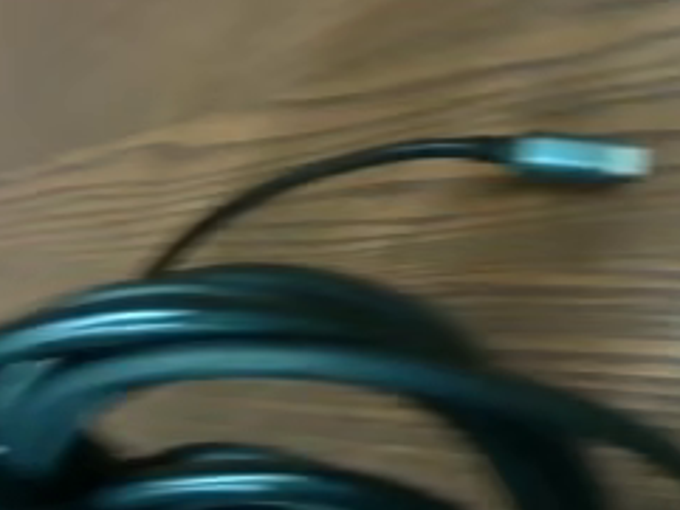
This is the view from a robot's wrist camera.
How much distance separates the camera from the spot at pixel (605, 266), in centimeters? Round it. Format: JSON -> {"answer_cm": 22}
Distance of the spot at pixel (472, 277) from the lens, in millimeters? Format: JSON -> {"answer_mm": 247}
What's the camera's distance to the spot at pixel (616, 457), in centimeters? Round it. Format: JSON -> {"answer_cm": 21}
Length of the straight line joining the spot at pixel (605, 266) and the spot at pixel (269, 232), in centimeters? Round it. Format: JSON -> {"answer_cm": 13}
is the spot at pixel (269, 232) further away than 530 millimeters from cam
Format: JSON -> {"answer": false}
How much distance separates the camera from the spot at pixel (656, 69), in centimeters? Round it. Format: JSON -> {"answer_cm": 22}
